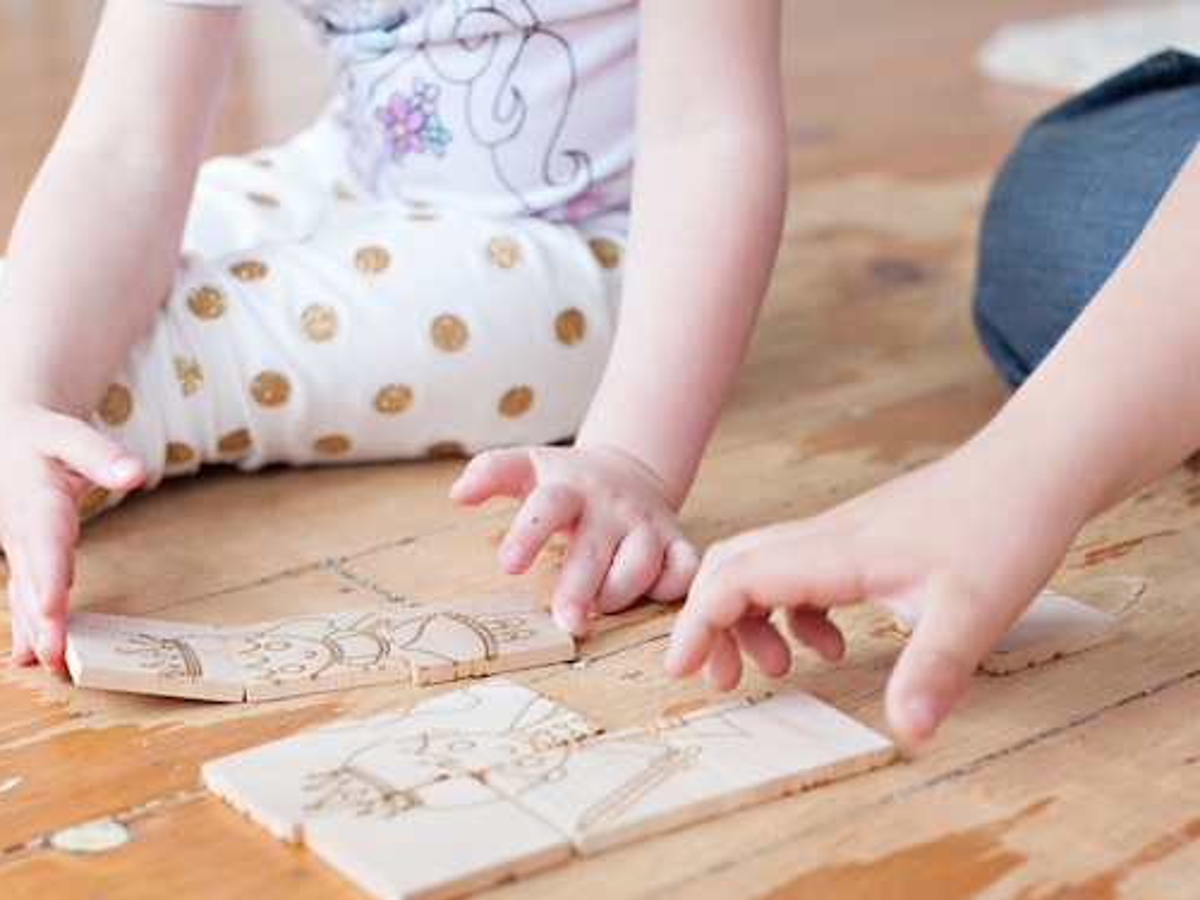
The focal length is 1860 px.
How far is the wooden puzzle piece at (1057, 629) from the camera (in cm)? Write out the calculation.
Opposite edges: (982, 663), (1116, 620)
Physical span ~ 6.1 cm
Span in the image = sqrt((1116 - 982)**2 + (663 - 620)**2) = 141 px
Distance = focal length * physical span / span in the image = 1860 * 6.1 / 141 = 80.5 cm
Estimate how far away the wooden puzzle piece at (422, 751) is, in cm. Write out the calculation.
Opposite edges: (237, 810), (563, 707)
Physical span ~ 13.2 cm
Span in the image = sqrt((563 - 237)**2 + (810 - 707)**2) = 342 px
Distance = focal length * physical span / span in the image = 1860 * 13.2 / 342 = 71.8 cm
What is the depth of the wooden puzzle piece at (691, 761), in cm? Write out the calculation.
Opposite edges: (489, 779), (894, 748)
Physical span ~ 15.3 cm
Span in the image = sqrt((894 - 489)**2 + (779 - 748)**2) = 406 px
Distance = focal length * physical span / span in the image = 1860 * 15.3 / 406 = 70.1 cm
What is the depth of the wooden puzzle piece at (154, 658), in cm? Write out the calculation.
Opposite edges: (65, 648), (238, 666)
Physical span ~ 7.5 cm
Span in the image = sqrt((238 - 65)**2 + (666 - 648)**2) = 174 px
Distance = focal length * physical span / span in the image = 1860 * 7.5 / 174 = 80.2 cm
